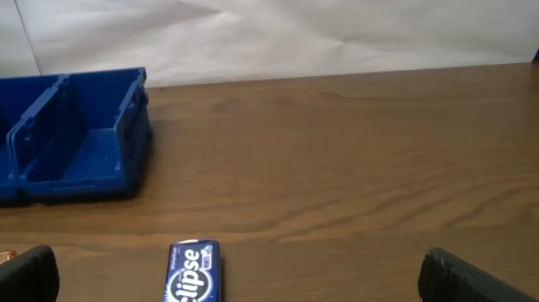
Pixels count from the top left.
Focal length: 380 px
### How much approach distance remains between the fingertips and the blue box at (82, 132)?
34.5 centimeters.

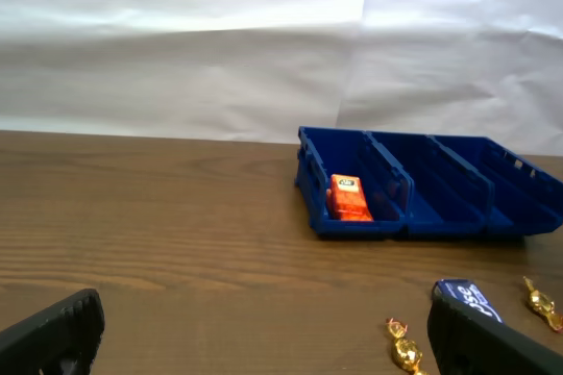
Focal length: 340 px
### How much approach distance remains between the fingertips and the blue three-compartment tray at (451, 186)?
33.9 centimeters.

